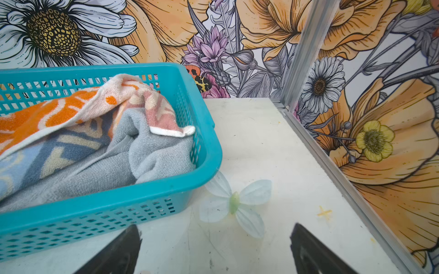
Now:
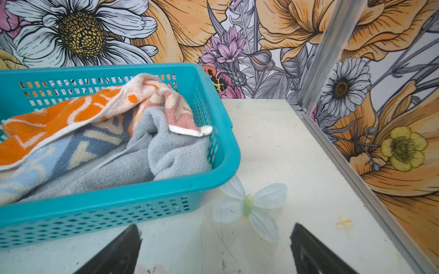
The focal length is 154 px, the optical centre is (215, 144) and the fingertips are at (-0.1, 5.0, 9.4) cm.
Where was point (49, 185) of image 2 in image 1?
[19, 196]
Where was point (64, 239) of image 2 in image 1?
[38, 253]
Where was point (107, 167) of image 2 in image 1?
[84, 173]
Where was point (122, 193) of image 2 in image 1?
[101, 199]
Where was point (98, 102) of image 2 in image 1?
[73, 105]
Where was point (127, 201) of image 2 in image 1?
[107, 207]
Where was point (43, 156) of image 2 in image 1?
[11, 165]
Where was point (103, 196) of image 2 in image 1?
[79, 203]
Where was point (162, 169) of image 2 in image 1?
[144, 172]
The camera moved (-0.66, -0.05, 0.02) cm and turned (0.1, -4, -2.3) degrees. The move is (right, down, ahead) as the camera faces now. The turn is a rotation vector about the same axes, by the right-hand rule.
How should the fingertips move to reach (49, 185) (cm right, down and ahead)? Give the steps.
Match in image 1: (19, 196)
Lens distortion: small
With the camera's turn undone = (19, 196) rotated by (-0.1, 4, 2.3) degrees = (43, 185)
Shift in x = 43 - 49 = -6 px, too small to triangulate
Depth: about 16.4 cm
Right of the camera: about -17.7 cm
Down from the camera: about 4.0 cm
From the fingertips = (right, down, depth) - fingertips = (-17.7, 4.0, 16.4) - (-0.1, 5.0, 9.4) = (-17.6, -1.0, 7.0) cm
Is that point where the fingertips would close? no
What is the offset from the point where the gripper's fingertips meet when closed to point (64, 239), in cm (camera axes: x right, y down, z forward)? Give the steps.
Match in image 1: (38, 253)
Lens distortion: small
With the camera's turn undone = (38, 253) rotated by (-0.1, 4, 2.3) degrees = (57, 239)
Shift in x = 57 - 64 = -7 px, too small to triangulate
Depth: about 17.6 cm
Right of the camera: about -17.4 cm
Down from the camera: about 10.2 cm
From the fingertips = (right, down, depth) - fingertips = (-17.4, 10.2, 17.6) - (-0.1, 5.0, 9.4) = (-17.3, 5.2, 8.2) cm
Is that point where the fingertips would close? no
